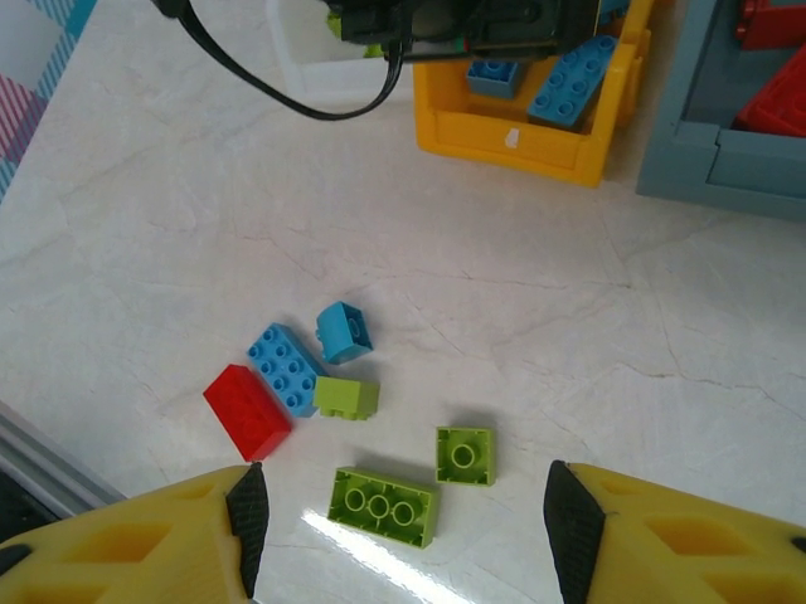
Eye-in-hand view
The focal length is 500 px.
> If the red brick @ (248, 410) should be pushed toward the long green brick @ (385, 506), do the fingers go on its left or right side in the camera image?
Left
> If the picture stays fixed, which way must the frame move to put the red brick @ (248, 410) in the centre, right or left?
Left
> After a 180-degree roll of the camera about its lens axis, is the blue brick @ (285, 366) pictured to the left or right of the green square @ (464, 453)?
Right
> Which way would a fan aimed from the blue brick @ (285, 366) at the green square @ (464, 453) push the air, right or left as seen by the camera?
Right
